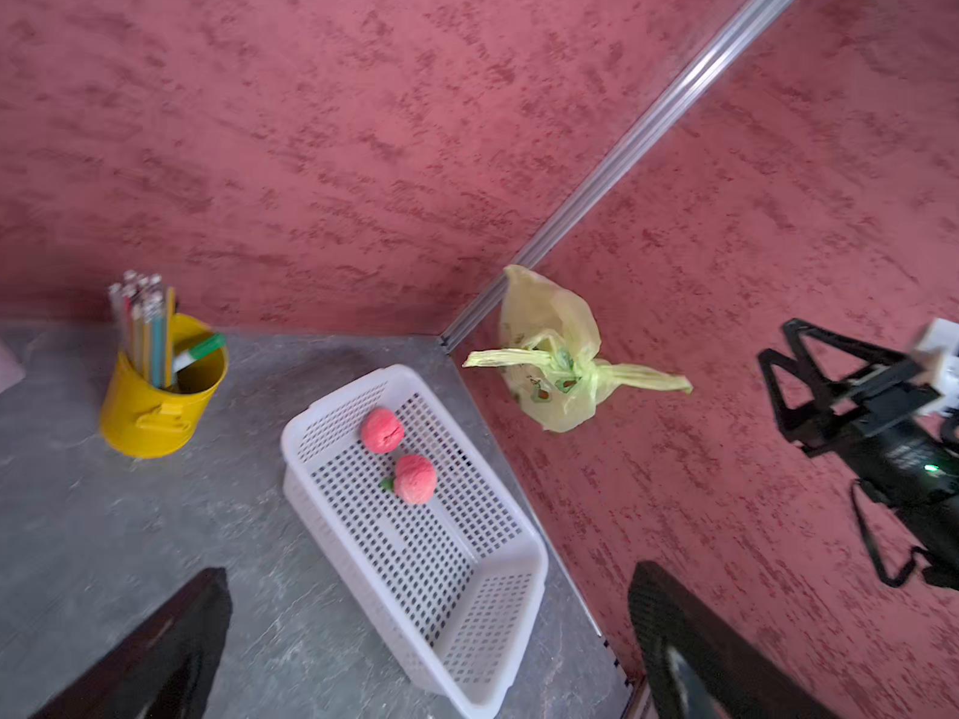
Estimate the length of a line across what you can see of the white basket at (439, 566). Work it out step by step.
Physical size ≈ 25.3 cm
Edges: (353, 593), (506, 489)
Apparent size = √((506 − 353)² + (593 − 489)²) = 185 px
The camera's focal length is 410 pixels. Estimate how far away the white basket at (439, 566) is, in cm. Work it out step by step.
Depth = focal length × physical size ÷ apparent size = 410 × 25.3 ÷ 185 = 56.1 cm
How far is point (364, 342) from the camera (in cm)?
77.9
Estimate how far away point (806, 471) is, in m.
0.597
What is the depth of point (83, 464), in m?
0.398
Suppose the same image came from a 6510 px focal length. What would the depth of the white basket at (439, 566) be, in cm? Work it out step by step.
Depth = focal length × physical size ÷ apparent size = 6510 × 25.3 ÷ 185 = 890.3 cm
